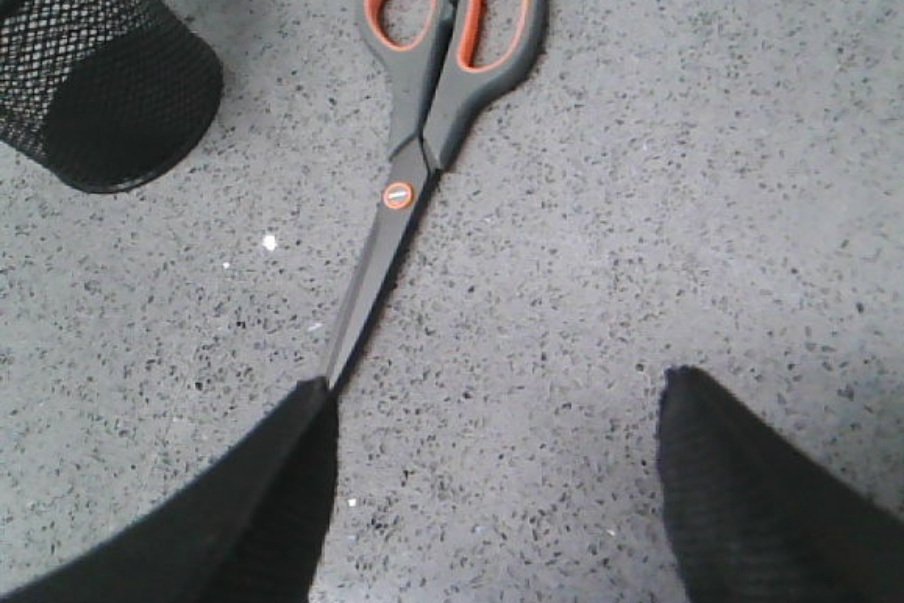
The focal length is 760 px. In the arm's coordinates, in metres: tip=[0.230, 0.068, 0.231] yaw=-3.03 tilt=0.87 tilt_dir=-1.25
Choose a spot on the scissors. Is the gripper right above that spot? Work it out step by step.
Scissors: at (442, 89)
Going straight down, the gripper lands at: (614, 521)
Gap right in the picture ≈ -0.046 m
Gap up in the picture ≈ 0.152 m
Picture right, in the arm's axes = (cos(yaw), sin(yaw)) = (cos(-3.03), sin(-3.03)) = (-0.994, -0.111)
Picture up, in the arm's axes = (-sin(yaw), cos(yaw)) = (0.111, -0.994)
Move = gap right × picture right + gap up × picture up = -0.046 × (-0.994, -0.111) + 0.152 × (0.111, -0.994) = (0.063, -0.146) m
Goal = tip + move = (0.230, 0.068) + (0.063, -0.146) = (0.293, -0.078) m
Distance to move = √(0.063² + (-0.146)²) = 0.159 m
Lined up (within 0.02 m)? 0.159 ≥ 0.02, so no
